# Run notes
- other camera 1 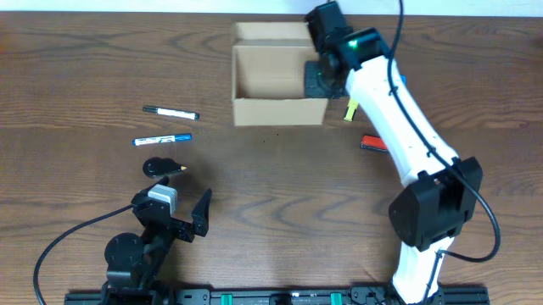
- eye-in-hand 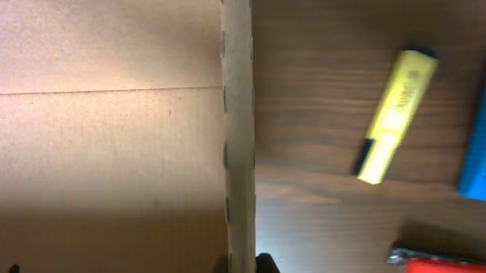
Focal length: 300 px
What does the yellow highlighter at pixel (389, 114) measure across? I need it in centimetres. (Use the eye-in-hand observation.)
Approx. 2.8 centimetres.
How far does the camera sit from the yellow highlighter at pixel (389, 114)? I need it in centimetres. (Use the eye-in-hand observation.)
Approx. 23.9 centimetres.
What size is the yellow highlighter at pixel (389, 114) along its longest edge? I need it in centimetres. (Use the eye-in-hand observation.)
Approx. 10.9 centimetres.
